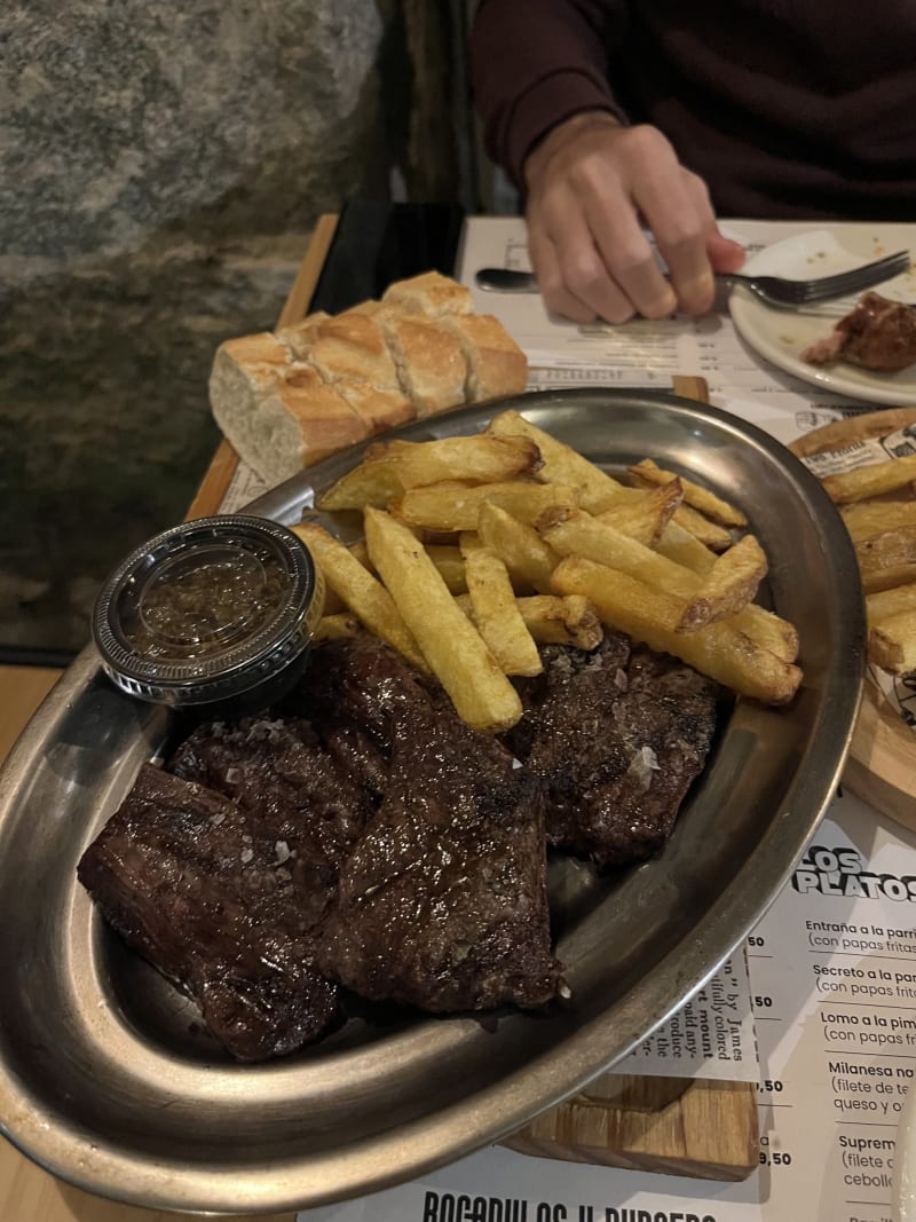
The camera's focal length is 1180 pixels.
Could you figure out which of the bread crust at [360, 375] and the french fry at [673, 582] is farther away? The bread crust is deeper.
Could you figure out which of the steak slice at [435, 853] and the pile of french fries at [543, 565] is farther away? The pile of french fries is deeper.
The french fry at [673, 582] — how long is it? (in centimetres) It comes to about 7.7 centimetres.
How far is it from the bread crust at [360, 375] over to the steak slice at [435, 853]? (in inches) The distance is about 9.3 inches.
